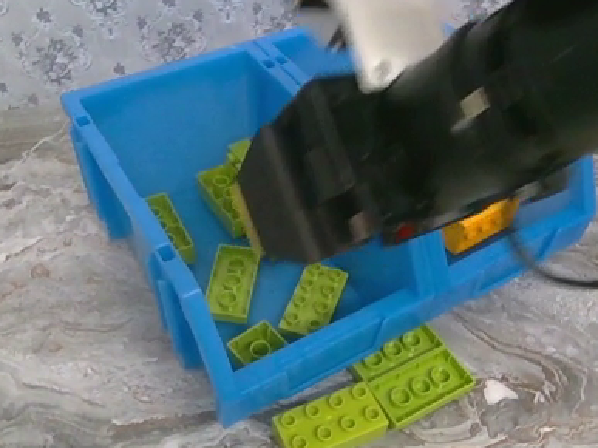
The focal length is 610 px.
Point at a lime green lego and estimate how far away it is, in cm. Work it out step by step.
Location: (234, 281)
Edge pixels: (210, 279), (254, 288)
Size in pixels = √((254 - 210)² + (288 - 279)²) = 45 px
True size ≈ 3.3 cm
Distance = focal length × true size / size in pixels = 610 × 3.3 / 45 = 44.7 cm
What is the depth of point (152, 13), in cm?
58.1
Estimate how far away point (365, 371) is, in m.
0.400
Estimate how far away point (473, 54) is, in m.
0.189
